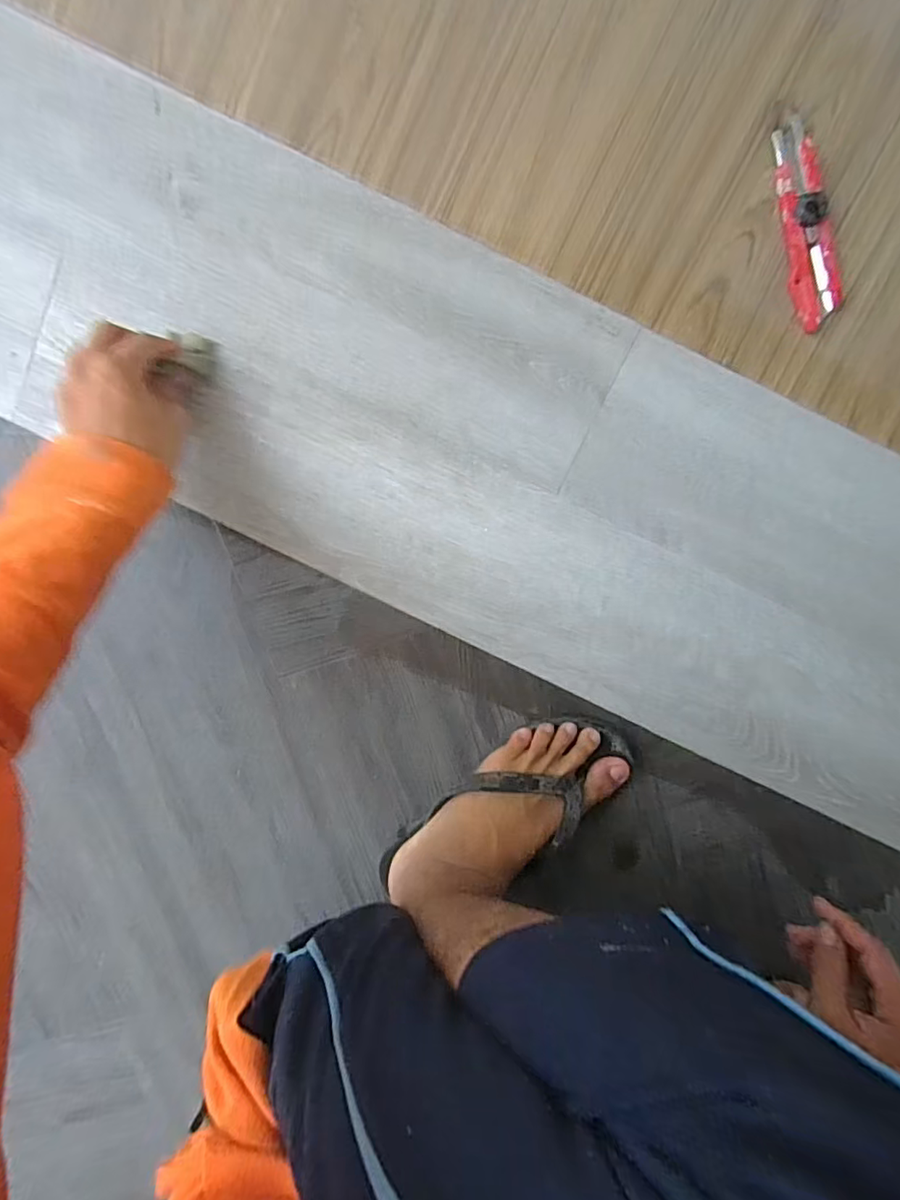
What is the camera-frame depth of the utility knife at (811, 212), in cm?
42.0
